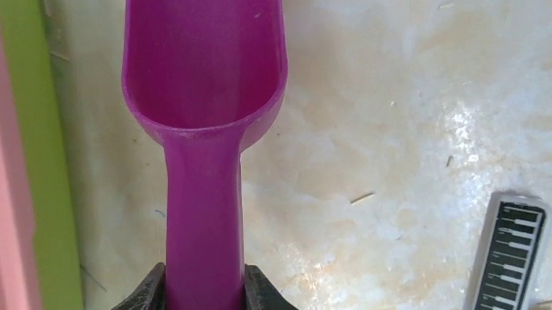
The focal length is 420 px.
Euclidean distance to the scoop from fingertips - 7.4 centimeters.
